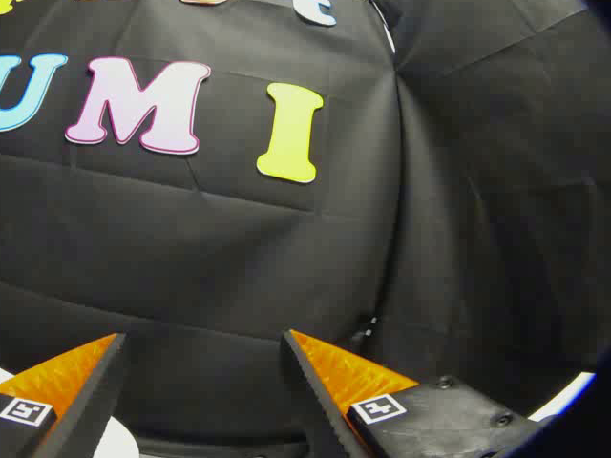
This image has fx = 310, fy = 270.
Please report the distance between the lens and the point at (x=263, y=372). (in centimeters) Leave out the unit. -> 74.6
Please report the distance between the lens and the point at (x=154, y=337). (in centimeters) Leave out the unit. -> 65.3
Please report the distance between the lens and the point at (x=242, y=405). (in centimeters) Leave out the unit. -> 71.4
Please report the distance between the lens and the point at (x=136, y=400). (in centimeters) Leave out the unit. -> 60.8
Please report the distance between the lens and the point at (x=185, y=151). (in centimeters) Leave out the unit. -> 72.7
